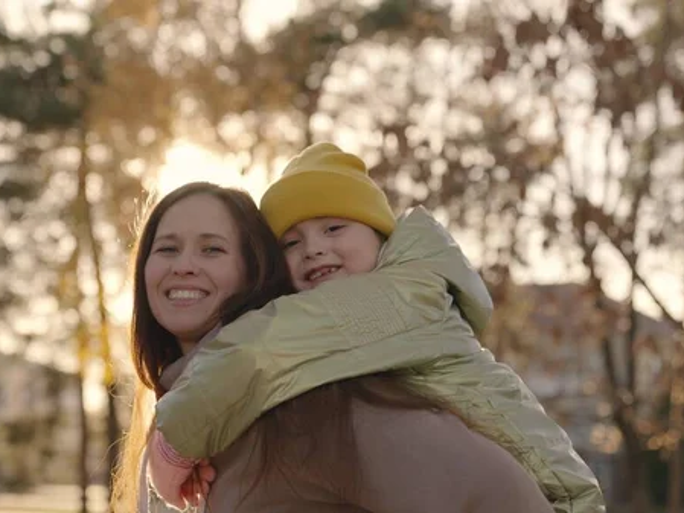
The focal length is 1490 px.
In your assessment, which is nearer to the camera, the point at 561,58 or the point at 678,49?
the point at 561,58

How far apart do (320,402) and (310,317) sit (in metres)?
0.18

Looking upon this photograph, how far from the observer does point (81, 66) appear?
20948 millimetres

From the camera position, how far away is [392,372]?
3156mm

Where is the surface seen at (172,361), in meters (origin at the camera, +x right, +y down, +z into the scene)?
(-0.42, 0.26, 3.70)

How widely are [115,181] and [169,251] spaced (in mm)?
15511

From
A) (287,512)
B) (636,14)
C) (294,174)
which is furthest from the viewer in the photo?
(636,14)

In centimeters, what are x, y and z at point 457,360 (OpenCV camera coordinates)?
(25, 22, 323)

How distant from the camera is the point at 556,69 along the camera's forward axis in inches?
399

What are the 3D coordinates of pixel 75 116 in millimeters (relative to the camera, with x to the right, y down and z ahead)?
(-3920, -2061, 21947)

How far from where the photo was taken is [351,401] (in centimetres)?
305

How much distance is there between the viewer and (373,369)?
3.06 m

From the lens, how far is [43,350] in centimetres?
3102

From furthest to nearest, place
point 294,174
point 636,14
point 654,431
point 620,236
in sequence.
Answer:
point 636,14 → point 654,431 → point 620,236 → point 294,174

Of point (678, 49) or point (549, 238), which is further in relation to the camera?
point (678, 49)

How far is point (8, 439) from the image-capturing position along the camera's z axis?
1172 inches

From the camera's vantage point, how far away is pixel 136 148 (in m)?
18.2

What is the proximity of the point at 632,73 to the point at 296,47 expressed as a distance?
20.6 feet

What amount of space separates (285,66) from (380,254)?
1375 cm

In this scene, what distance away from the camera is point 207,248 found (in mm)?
3515

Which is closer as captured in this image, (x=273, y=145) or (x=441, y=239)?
(x=441, y=239)

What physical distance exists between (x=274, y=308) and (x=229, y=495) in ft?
1.32

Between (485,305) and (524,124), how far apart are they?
1013 cm
